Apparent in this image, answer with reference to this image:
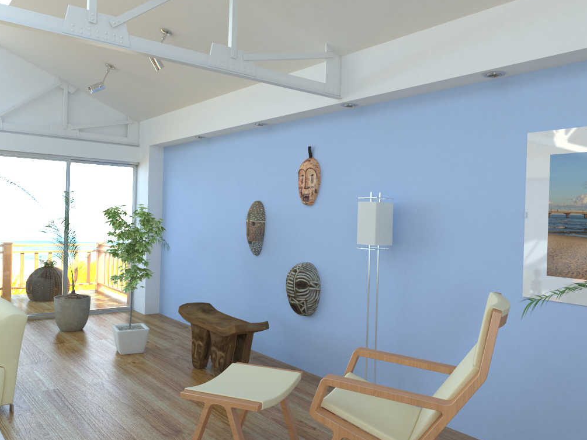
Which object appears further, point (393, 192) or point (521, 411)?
point (393, 192)

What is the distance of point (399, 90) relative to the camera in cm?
349

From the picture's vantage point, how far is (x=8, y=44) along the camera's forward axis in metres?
5.85

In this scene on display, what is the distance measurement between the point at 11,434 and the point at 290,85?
2.80 meters

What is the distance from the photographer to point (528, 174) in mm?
2950

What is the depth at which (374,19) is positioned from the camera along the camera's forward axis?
3369mm

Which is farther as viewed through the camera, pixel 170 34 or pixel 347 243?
pixel 170 34

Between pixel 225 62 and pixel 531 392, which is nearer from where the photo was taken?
pixel 531 392

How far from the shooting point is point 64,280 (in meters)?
6.47

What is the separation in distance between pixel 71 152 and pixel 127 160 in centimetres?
70

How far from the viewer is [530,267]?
115 inches

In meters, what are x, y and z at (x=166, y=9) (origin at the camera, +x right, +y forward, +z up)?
(-1.00, 4.07, 1.66)

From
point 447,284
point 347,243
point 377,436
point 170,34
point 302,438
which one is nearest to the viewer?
point 377,436

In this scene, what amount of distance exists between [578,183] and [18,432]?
3479 mm

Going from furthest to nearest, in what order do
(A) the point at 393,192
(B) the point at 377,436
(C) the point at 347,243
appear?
(C) the point at 347,243
(A) the point at 393,192
(B) the point at 377,436

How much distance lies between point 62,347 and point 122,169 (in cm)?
273

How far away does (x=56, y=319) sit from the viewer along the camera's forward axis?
5.65 metres

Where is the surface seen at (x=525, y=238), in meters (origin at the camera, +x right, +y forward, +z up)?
(1.33, 2.95, -0.11)

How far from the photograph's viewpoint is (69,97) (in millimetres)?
6492

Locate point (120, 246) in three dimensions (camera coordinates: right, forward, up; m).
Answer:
(-1.58, 4.75, -0.25)

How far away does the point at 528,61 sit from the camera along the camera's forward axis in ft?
9.10

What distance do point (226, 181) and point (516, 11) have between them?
344 cm

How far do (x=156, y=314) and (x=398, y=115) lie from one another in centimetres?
448
